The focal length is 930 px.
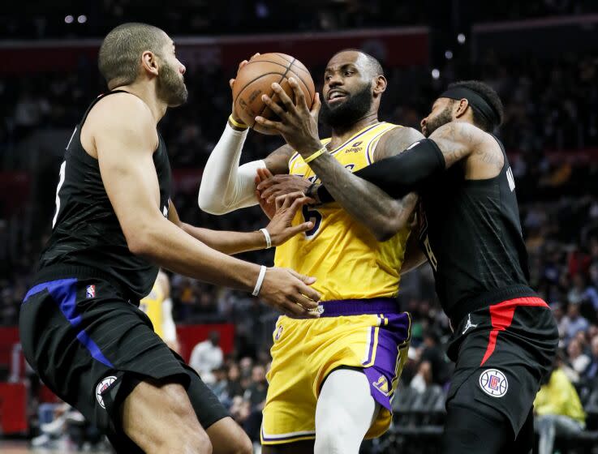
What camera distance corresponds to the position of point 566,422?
11.7m

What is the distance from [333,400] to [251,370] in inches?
408

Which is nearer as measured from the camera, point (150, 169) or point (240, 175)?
point (150, 169)

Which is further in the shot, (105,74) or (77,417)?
(77,417)

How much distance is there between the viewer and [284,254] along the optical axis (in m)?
5.30

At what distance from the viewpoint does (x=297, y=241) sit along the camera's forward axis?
17.1 feet

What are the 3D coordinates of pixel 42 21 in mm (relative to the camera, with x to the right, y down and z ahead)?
(-7758, -6224, 28156)

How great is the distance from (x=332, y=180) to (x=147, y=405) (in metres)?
1.54

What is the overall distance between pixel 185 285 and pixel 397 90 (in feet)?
27.5

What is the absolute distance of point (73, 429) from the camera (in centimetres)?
1669

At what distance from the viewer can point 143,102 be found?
169 inches

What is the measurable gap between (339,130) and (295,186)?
498mm

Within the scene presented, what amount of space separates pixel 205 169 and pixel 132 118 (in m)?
1.57

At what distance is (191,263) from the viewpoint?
3988 millimetres

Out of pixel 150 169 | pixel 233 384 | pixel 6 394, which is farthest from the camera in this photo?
pixel 6 394

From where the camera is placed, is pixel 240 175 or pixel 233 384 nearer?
pixel 240 175

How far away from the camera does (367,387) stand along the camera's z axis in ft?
15.1

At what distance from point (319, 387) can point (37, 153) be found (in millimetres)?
22310

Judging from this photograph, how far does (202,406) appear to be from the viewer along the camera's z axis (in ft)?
14.4

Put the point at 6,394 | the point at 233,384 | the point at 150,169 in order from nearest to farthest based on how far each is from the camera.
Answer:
the point at 150,169 < the point at 233,384 < the point at 6,394

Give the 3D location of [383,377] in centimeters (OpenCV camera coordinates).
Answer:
(43, 77, 474)

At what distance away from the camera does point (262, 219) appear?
74.1ft

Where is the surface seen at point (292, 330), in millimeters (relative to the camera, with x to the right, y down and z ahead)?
(-35, 563, 5066)
